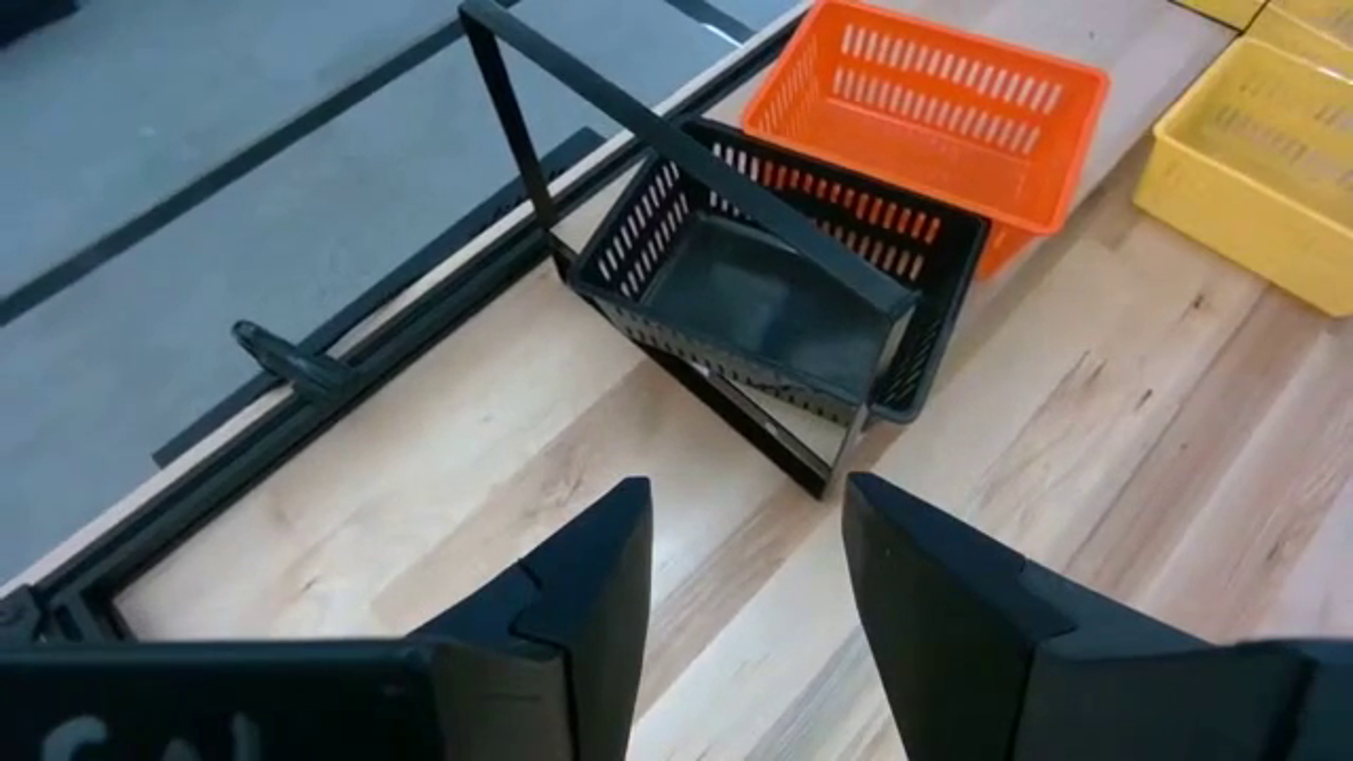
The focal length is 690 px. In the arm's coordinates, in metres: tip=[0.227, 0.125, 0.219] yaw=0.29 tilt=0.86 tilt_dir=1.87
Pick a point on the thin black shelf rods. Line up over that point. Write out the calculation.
Thin black shelf rods: at (652, 130)
Going straight down, the gripper lands at: (713, 677)
Offset right in the picture ≈ -0.020 m
Offset up in the picture ≈ 0.140 m
Picture right, in the arm's axes = (cos(yaw), sin(yaw)) = (cos(0.29), sin(0.29)) = (0.958, 0.286)
Picture up, in the arm's axes = (-sin(yaw), cos(yaw)) = (-0.286, 0.958)
Move = offset right * picture right + offset up * picture up = -0.020 * (0.958, 0.286) + 0.140 * (-0.286, 0.958) = (-0.059, 0.128) m
Target = tip + move = (0.227, 0.125) + (-0.059, 0.128) = (0.168, 0.253) m
Length of the move = sqrt((-0.059)^2 + 0.128^2) = 0.141 m
Lined up already (within 0.02 m)? 0.141 >= 0.02, so no
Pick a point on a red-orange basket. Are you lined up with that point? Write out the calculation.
Red-orange basket: at (929, 117)
Going straight down, the gripper lands at: (713, 677)
Offset right in the picture ≈ 0.130 m
Offset up in the picture ≈ 0.290 m
Picture right, in the arm's axes = (cos(yaw), sin(yaw)) = (cos(0.29), sin(0.29)) = (0.958, 0.286)
Picture up, in the arm's axes = (-sin(yaw), cos(yaw)) = (-0.286, 0.958)
Move = offset right * picture right + offset up * picture up = 0.130 * (0.958, 0.286) + 0.290 * (-0.286, 0.958) = (0.042, 0.315) m
Target = tip + move = (0.227, 0.125) + (0.042, 0.315) = (0.269, 0.440) m
Length of the move = sqrt(0.042^2 + 0.315^2) = 0.318 m
Lined up (within 0.02 m)? 0.318 >= 0.02, so no
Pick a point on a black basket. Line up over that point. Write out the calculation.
Black basket: at (772, 297)
Going straight down, the gripper lands at: (713, 677)
Offset right in the picture ≈ 0.033 m
Offset up in the picture ≈ 0.175 m
Picture right, in the arm's axes = (cos(yaw), sin(yaw)) = (cos(0.29), sin(0.29)) = (0.958, 0.286)
Picture up, in the arm's axes = (-sin(yaw), cos(yaw)) = (-0.286, 0.958)
Move = offset right * picture right + offset up * picture up = 0.033 * (0.958, 0.286) + 0.175 * (-0.286, 0.958) = (-0.018, 0.177) m
Target = tip + move = (0.227, 0.125) + (-0.018, 0.177) = (0.209, 0.302) m
Length of the move = sqrt((-0.018)^2 + 0.177^2) = 0.178 m
Lined up already (within 0.02 m)? 0.178 >= 0.02, so no
